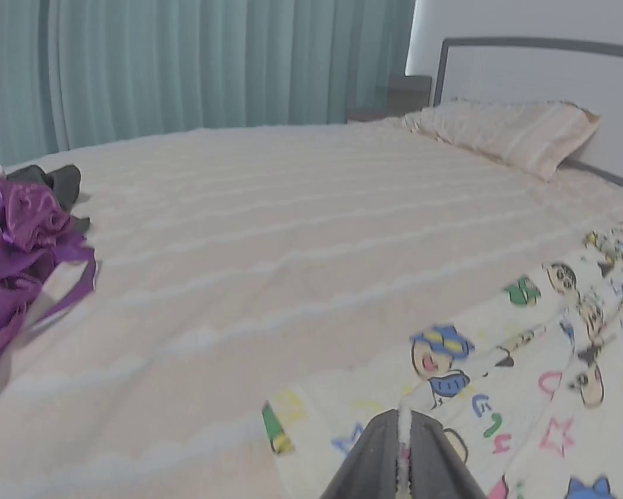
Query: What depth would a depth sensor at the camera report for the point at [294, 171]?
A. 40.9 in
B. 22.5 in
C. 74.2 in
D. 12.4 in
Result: B
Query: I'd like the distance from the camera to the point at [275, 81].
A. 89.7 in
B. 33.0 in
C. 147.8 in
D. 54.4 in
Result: D
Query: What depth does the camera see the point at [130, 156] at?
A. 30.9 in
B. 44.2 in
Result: A
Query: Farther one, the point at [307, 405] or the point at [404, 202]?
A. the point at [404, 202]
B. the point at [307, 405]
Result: A
